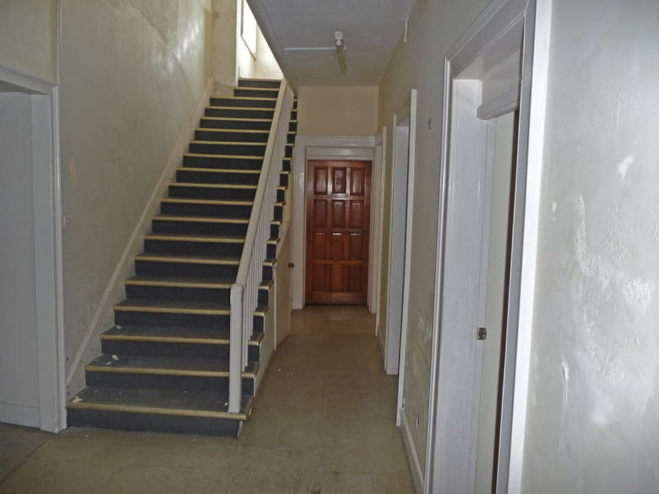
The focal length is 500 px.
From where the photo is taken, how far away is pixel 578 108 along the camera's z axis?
1.03 metres

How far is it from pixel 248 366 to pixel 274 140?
2.08 m

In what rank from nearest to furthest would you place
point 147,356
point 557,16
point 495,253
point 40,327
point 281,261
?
point 557,16 → point 495,253 → point 40,327 → point 147,356 → point 281,261

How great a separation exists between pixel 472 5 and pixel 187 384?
2876mm

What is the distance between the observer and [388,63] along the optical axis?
15.7ft

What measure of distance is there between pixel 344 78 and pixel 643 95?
507cm

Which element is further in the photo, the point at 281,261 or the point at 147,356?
the point at 281,261

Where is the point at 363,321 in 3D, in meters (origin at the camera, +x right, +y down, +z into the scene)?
(0.41, 0.90, 6.02)

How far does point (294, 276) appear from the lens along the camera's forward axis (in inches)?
256

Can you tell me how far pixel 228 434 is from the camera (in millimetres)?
3174

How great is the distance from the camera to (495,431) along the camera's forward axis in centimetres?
215

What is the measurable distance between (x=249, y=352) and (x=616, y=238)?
119 inches

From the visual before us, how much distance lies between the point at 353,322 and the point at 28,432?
11.9ft

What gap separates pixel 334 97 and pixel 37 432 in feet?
15.6

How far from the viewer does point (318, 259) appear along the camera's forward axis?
6.71 metres

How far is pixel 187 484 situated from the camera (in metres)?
2.64

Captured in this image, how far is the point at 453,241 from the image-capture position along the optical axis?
220cm

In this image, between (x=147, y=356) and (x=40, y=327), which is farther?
(x=147, y=356)

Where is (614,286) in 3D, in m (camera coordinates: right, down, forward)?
(0.52, 0.07, 0.90)

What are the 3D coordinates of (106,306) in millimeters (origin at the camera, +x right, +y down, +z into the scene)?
(-1689, 449, 3748)

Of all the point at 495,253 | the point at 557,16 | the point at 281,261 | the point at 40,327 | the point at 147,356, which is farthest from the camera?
the point at 281,261

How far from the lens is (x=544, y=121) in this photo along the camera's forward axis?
119cm

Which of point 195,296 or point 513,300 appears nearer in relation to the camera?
point 513,300
